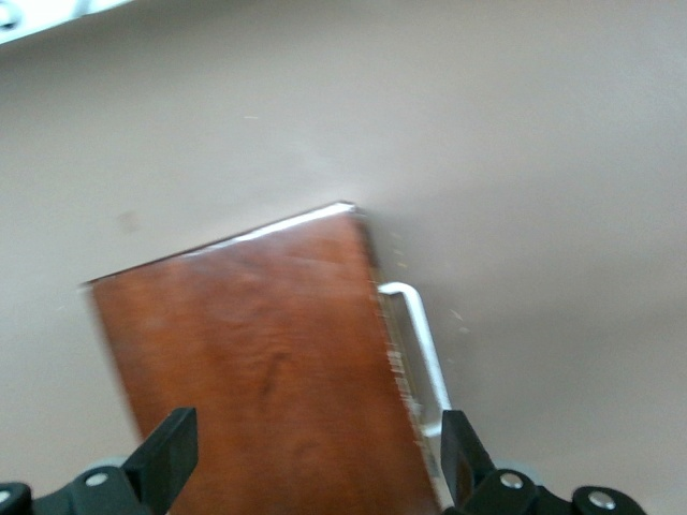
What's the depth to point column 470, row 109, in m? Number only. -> 0.548
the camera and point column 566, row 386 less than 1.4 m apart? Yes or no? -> Yes
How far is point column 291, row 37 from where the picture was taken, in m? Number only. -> 0.551
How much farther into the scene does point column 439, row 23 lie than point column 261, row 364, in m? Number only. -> 0.160
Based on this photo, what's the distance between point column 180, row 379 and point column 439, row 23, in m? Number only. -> 0.527
